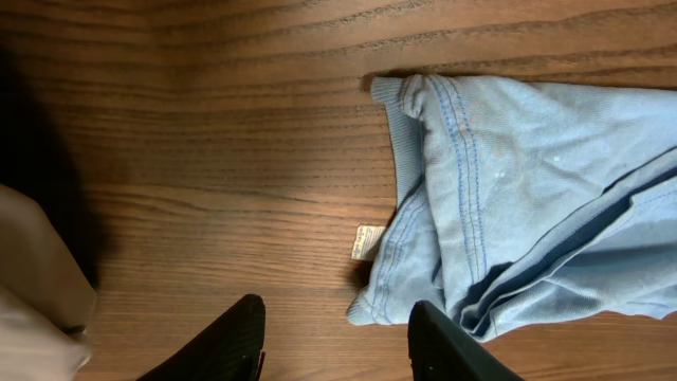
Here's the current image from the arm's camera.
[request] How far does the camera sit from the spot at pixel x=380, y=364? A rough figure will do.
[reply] about 28 centimeters
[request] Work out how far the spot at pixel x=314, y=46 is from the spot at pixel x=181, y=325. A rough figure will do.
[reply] about 20 centimeters
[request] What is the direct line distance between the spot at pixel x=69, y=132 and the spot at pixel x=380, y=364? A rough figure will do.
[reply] about 26 centimeters
